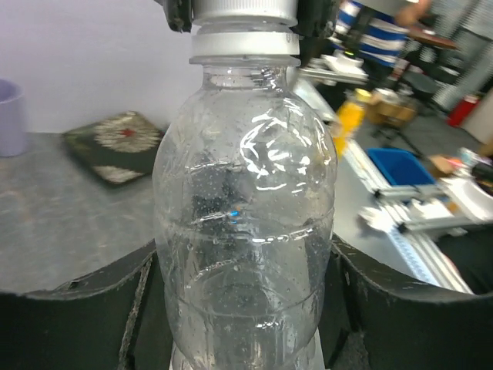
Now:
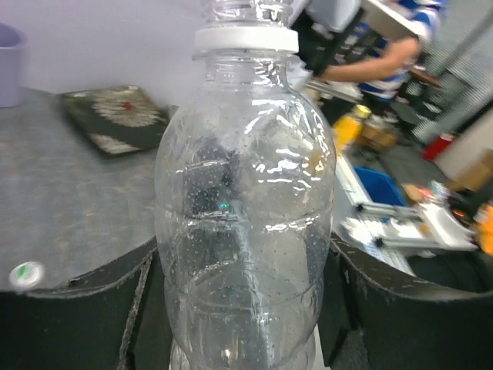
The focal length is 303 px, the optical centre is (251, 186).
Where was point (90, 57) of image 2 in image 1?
[85, 92]
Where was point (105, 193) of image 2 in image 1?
[115, 223]
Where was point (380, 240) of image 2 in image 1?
[403, 225]
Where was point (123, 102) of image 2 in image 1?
[123, 130]
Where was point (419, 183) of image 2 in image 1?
[448, 153]
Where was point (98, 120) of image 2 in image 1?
[101, 151]
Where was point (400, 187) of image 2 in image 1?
[427, 161]
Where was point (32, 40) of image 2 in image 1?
[29, 87]
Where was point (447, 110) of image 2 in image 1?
[468, 71]
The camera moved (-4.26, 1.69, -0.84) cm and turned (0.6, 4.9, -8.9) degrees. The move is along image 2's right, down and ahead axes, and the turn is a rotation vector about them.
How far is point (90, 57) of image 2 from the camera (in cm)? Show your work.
Match in image 1: (85, 92)
Lens distortion: small
Corrected for the turn = (85, 92) rotated by (-0.6, -4.9, 8.9) degrees = (68, 63)
Parallax in x = 68 - 90 = -22 px
Pixels from centre = 68 - 251 = -183 px
Depth = (focal length · move right - pixels from centre · move ahead) / parallax = (303 · (-4.26) - (-183) · (-0.84)) / (-22) = (-1290.78 - 153.72) / (-22) = -1444.5 / (-22) = 65.7 cm
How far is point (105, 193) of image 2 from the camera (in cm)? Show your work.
Match in image 1: (115, 223)
Lens distortion: small
Corrected for the turn = (115, 223) rotated by (-0.6, -4.9, 8.9) degrees = (78, 203)
Parallax in x = 78 - 105 = -27 px
Pixels from centre = 78 - 251 = -173 px
Depth = (focal length · move right - pixels from centre · move ahead) / parallax = (303 · (-4.26) - (-173) · (-0.84)) / (-27) = (-1290.78 - 145.32) / (-27) = -1436.1 / (-27) = 53.2 cm
